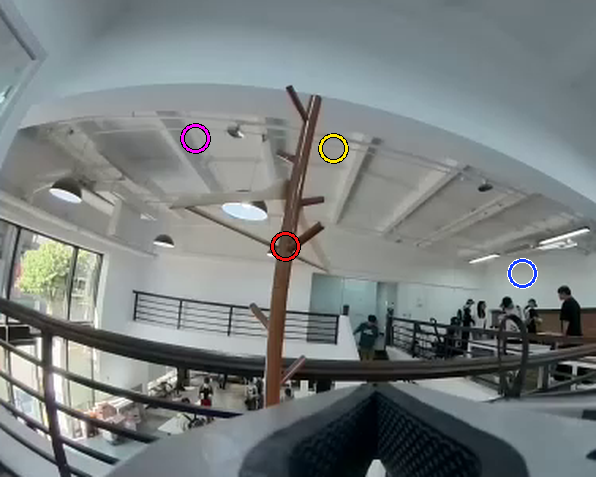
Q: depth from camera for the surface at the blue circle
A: Approximately 14.6 ft.
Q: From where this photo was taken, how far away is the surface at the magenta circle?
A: Approximately 12.7 ft.
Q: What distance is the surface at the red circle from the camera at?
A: Approximately 1.7 ft.
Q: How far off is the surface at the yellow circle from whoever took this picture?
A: Approximately 12.4 ft.
